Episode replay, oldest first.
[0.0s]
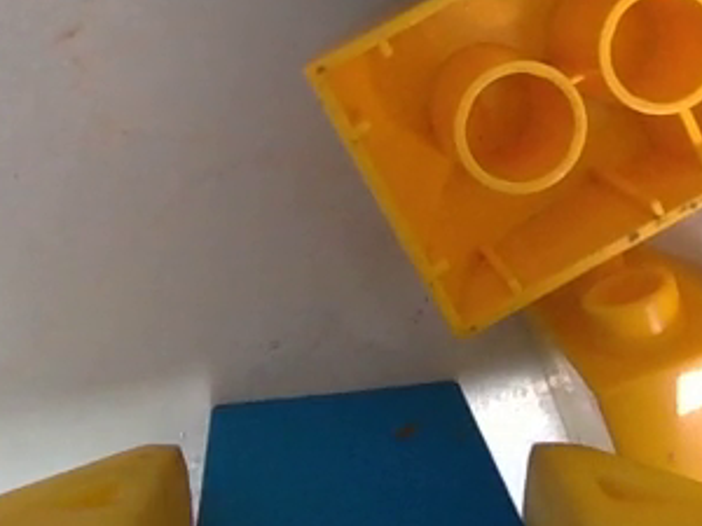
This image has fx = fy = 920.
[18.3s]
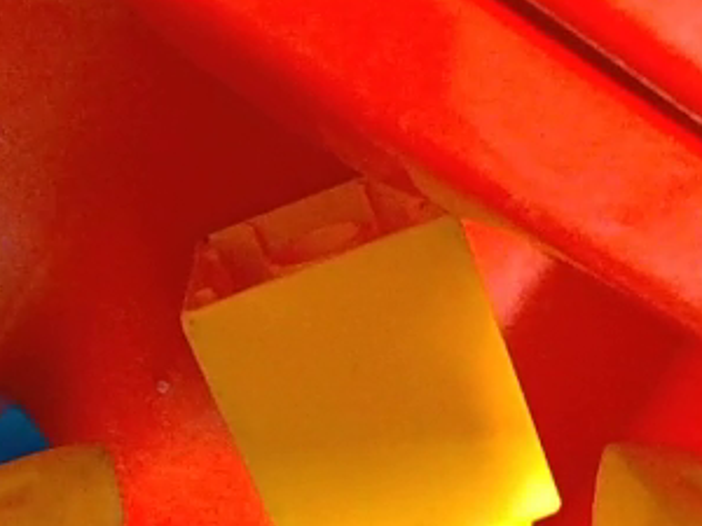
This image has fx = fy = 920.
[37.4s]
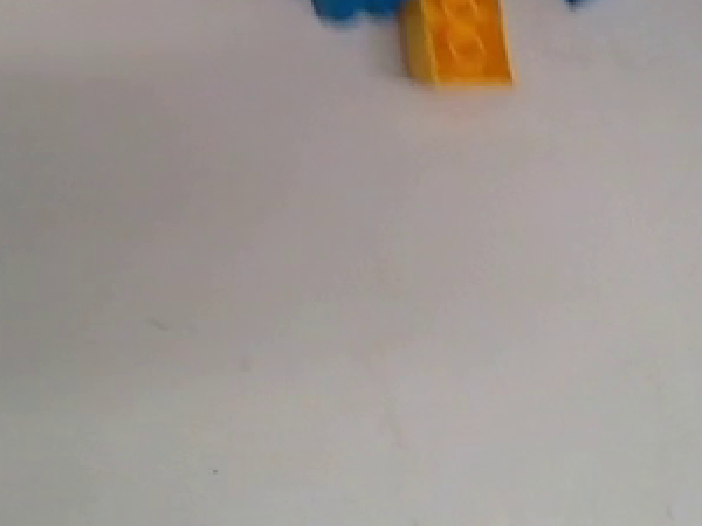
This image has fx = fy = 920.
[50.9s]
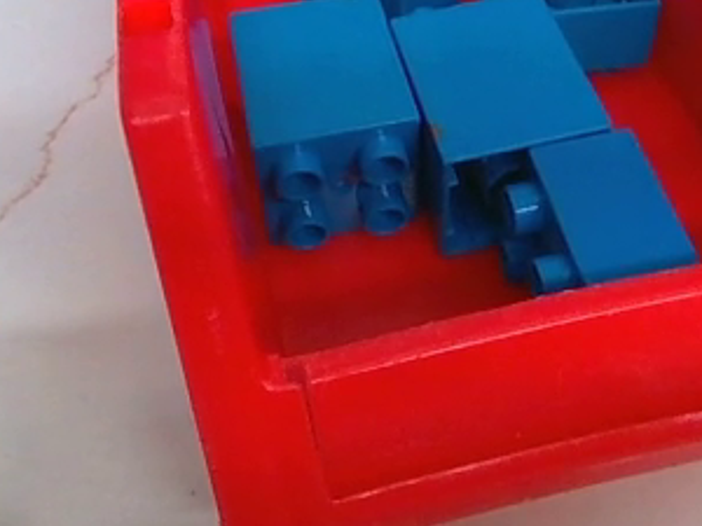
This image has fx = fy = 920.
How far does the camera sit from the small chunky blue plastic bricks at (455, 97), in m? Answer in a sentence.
The depth of the small chunky blue plastic bricks at (455, 97) is 0.169 metres.

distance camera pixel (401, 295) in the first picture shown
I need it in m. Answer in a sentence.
From where the picture was taken, pixel (401, 295) in the first picture shown is about 0.116 metres away.

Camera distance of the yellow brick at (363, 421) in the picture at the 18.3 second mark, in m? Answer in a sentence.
From where the picture was taken, the yellow brick at (363, 421) in the picture at the 18.3 second mark is about 0.103 metres away.

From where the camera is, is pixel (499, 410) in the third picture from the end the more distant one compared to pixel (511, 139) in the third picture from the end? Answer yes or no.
yes

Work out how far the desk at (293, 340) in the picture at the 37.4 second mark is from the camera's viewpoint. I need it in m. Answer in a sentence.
The scene depth at the desk at (293, 340) in the picture at the 37.4 second mark is 0.297 metres.

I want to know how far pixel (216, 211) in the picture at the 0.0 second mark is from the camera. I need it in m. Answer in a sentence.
By my estimate, pixel (216, 211) in the picture at the 0.0 second mark is 0.111 metres from the camera.

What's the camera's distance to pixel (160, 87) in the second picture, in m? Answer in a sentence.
The estimated depth of pixel (160, 87) in the second picture from the camera is 0.121 metres.

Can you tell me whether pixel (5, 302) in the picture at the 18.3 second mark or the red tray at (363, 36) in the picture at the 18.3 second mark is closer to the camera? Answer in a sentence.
Looking at pixel (5, 302) in the picture at the 18.3 second mark and the red tray at (363, 36) in the picture at the 18.3 second mark, the camera sits closer to the red tray at (363, 36) in the picture at the 18.3 second mark.

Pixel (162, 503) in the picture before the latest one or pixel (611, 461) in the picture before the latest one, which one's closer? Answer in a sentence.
Of pixel (611, 461) in the picture before the latest one and pixel (162, 503) in the picture before the latest one, the shallower in depth is pixel (162, 503) in the picture before the latest one.

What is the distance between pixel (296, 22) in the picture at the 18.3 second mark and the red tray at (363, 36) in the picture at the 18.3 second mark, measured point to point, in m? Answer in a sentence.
From pixel (296, 22) in the picture at the 18.3 second mark to the red tray at (363, 36) in the picture at the 18.3 second mark it is 0.005 metres.

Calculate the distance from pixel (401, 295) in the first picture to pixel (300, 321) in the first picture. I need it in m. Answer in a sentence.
From pixel (401, 295) in the first picture to pixel (300, 321) in the first picture it is 0.013 metres.

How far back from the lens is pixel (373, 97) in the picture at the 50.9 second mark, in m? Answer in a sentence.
The z-distance from the camera to pixel (373, 97) in the picture at the 50.9 second mark is 0.170 metres.

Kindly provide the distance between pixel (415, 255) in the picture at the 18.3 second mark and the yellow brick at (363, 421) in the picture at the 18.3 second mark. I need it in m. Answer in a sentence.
Taking depth into account, pixel (415, 255) in the picture at the 18.3 second mark and the yellow brick at (363, 421) in the picture at the 18.3 second mark are 0.019 metres apart.

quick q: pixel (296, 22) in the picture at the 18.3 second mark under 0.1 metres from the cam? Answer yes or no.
yes

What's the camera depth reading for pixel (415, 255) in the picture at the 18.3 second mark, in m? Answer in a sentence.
Pixel (415, 255) in the picture at the 18.3 second mark is at a depth of 0.101 metres.

